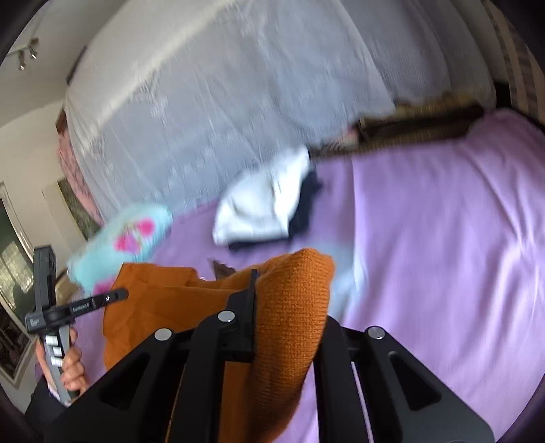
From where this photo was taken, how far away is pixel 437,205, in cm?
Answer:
24.2 centimeters.
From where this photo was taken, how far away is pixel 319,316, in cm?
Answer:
7.3 centimeters.
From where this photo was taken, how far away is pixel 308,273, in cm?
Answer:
8.3 centimeters.
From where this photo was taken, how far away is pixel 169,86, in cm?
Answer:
57.6 centimeters.
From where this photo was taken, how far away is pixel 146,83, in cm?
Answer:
57.4 centimeters.
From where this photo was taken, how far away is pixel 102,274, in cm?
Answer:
47.4 centimeters.
